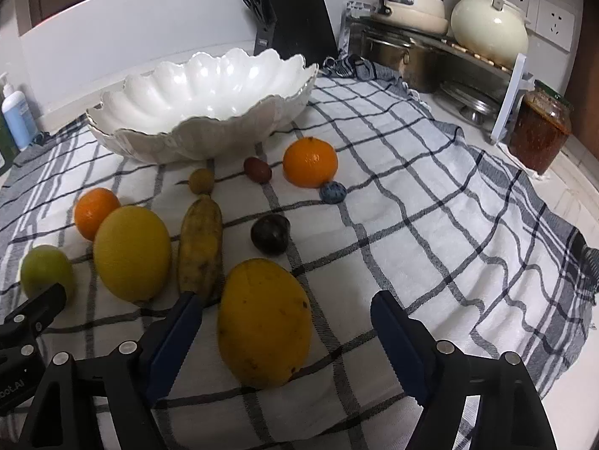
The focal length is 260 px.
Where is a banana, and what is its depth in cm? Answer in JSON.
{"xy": [201, 247], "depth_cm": 15.5}
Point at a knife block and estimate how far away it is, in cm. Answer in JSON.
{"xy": [295, 20], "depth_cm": 36.9}
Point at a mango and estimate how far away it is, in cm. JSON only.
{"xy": [264, 321], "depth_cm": 11.7}
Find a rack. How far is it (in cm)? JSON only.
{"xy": [443, 42], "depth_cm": 32.5}
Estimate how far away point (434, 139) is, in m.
0.289
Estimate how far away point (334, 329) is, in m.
0.144
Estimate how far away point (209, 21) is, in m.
0.403
